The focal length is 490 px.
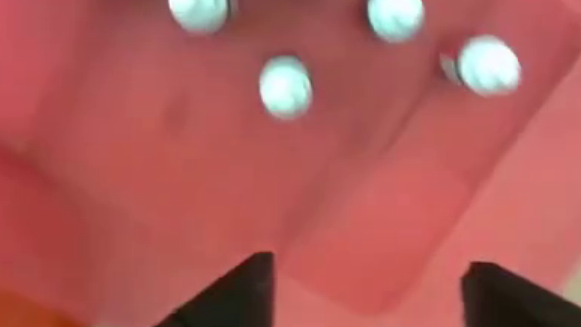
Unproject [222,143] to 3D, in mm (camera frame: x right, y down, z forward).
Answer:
(-28, -8, 211)

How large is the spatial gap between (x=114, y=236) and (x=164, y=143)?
0.047 meters

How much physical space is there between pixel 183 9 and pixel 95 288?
3.93 inches

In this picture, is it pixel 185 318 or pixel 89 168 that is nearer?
pixel 185 318

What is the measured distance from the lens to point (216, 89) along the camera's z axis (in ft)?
0.670

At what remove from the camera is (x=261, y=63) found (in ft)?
0.657

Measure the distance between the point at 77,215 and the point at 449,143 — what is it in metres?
0.162

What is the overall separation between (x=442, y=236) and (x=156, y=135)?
0.441 feet

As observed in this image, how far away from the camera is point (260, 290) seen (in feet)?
0.278

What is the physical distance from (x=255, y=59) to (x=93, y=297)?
0.107 m

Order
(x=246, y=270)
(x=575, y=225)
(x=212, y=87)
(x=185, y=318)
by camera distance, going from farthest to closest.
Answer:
(x=212, y=87) → (x=575, y=225) → (x=246, y=270) → (x=185, y=318)

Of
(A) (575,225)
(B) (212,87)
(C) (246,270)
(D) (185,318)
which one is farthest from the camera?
(B) (212,87)

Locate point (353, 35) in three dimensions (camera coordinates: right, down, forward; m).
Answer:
(0.025, -0.051, 0.196)

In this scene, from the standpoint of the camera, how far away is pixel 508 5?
7.47 inches

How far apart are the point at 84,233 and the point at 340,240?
4.27 inches

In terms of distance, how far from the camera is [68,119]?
211 millimetres

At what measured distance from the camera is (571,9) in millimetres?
189

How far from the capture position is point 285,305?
23.1 centimetres

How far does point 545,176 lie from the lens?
0.209 m

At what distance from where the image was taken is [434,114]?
0.204 m

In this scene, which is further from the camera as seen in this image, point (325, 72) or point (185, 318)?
point (325, 72)

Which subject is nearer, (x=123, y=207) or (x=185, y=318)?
(x=185, y=318)

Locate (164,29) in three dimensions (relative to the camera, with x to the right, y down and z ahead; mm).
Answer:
(-49, -52, 198)
